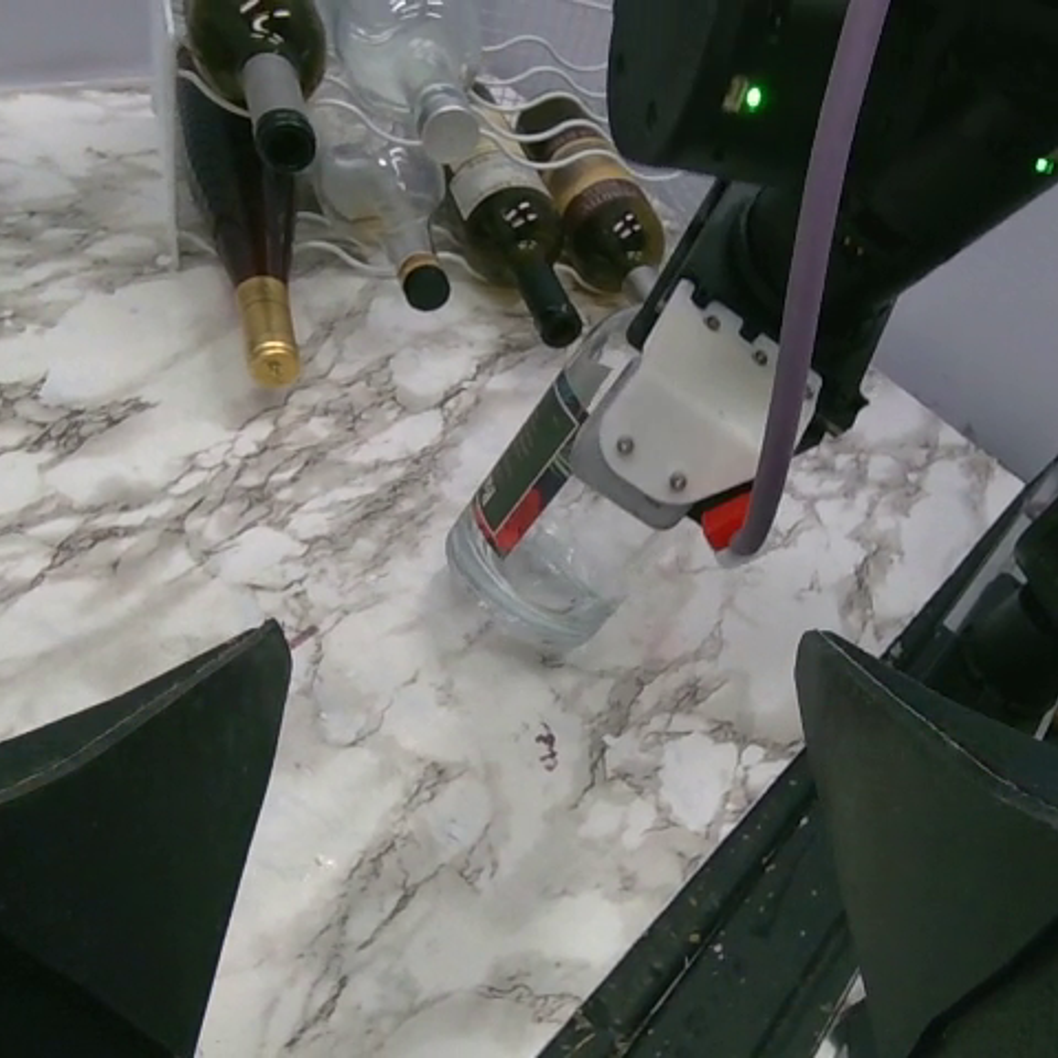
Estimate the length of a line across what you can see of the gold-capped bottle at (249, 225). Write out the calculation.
Real span ≈ 5.3 cm
Endpoints: (211, 238), (293, 212)
Apparent span = √((293 − 211)² + (238 − 212)²) = 86 px
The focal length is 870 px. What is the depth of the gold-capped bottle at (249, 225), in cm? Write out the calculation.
Depth = focal length × real span / apparent span = 870 × 5.3 / 86 = 53.6 cm
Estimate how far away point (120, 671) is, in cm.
37.6
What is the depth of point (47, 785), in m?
0.08
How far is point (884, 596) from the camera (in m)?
0.58
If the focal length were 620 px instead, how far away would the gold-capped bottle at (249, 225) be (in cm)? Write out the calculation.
Depth = focal length × real span / apparent span = 620 × 5.3 / 86 = 38.2 cm
